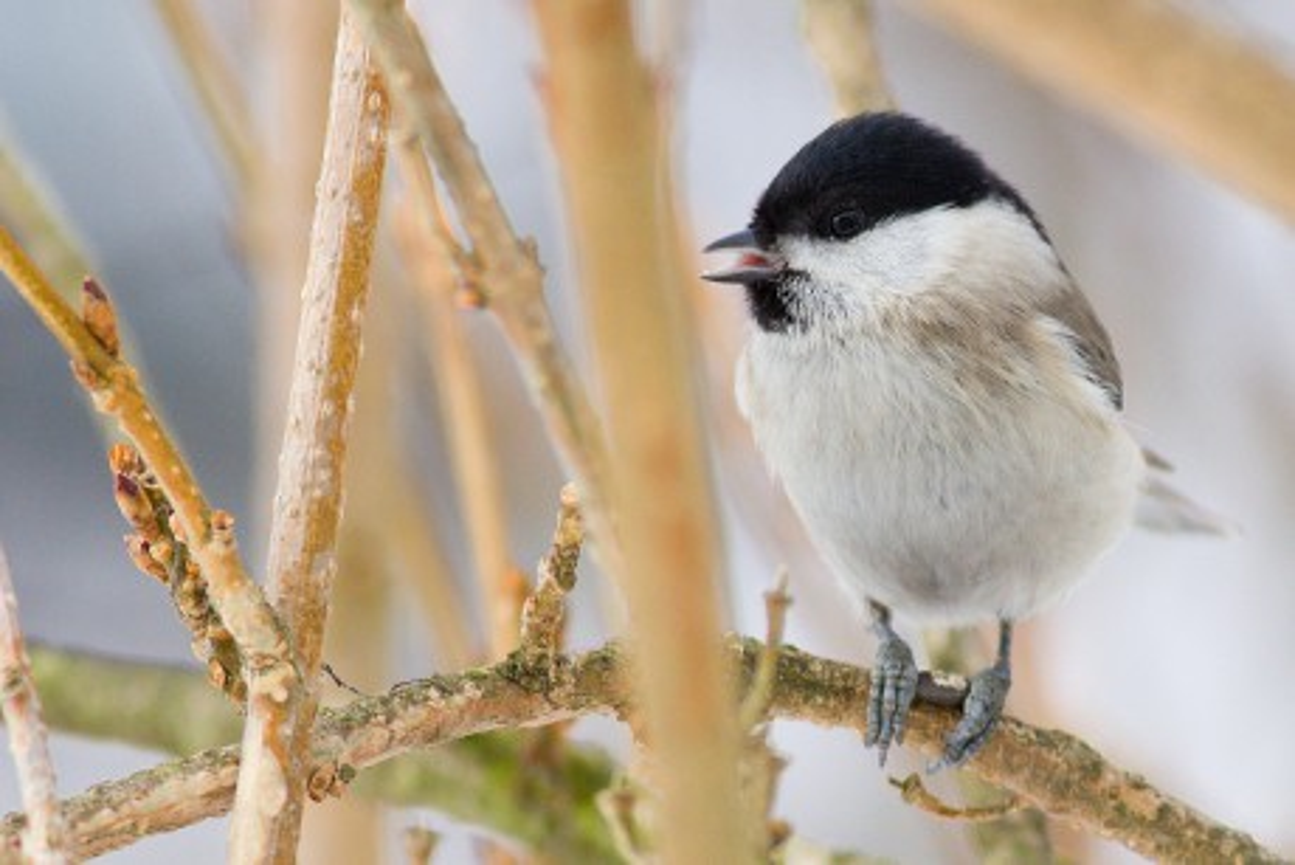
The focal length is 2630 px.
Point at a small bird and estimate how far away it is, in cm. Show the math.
Pixel: (933, 395)
Edges: (848, 119), (989, 733)
Size in pixels = sqrt((989 - 848)^2 + (733 - 119)^2) = 630 px
Real size ≈ 7.7 cm
Depth = focal length * real size / size in pixels = 2630 * 7.7 / 630 = 32.1 cm
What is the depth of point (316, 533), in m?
0.232
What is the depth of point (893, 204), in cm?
32.8
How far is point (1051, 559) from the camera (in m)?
0.324
